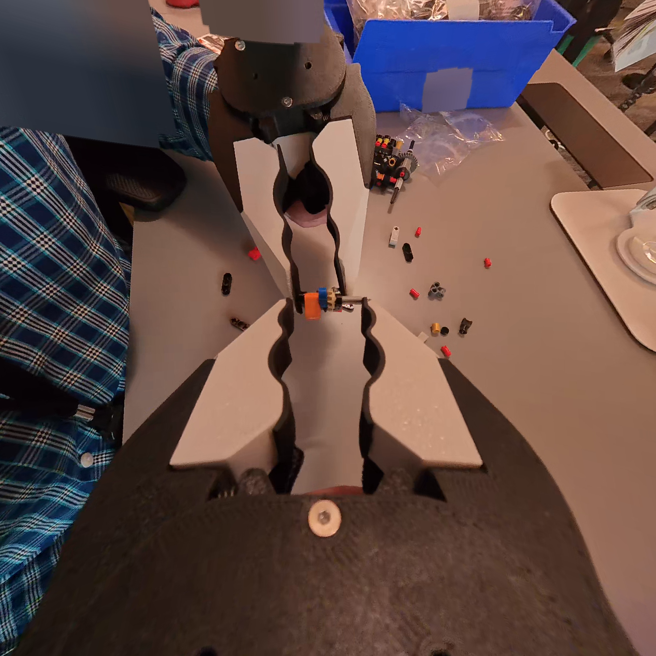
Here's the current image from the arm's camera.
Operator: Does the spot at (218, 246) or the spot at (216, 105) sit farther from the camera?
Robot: the spot at (218, 246)
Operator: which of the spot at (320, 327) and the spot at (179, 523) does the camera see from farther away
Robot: the spot at (320, 327)
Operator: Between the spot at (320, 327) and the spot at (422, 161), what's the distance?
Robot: 10.9 in
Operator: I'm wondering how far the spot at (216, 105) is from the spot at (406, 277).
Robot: 8.5 in
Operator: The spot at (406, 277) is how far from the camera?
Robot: 11.7 in
